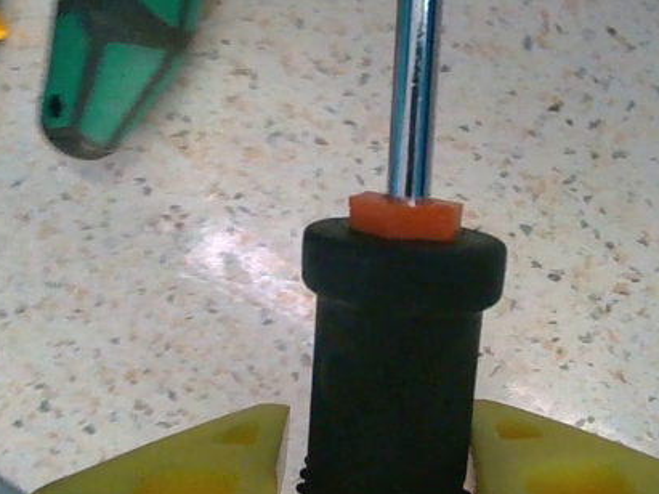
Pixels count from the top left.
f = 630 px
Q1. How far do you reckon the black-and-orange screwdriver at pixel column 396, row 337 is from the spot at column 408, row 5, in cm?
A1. 3.9 centimeters

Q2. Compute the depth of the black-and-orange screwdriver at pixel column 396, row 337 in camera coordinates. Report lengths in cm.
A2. 6.9 centimeters

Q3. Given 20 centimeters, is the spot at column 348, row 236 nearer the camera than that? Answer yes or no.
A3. yes

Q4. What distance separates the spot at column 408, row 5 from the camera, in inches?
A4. 2.8 inches

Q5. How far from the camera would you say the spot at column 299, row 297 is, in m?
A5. 0.163 meters

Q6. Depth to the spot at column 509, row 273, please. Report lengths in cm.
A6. 14.4 centimeters

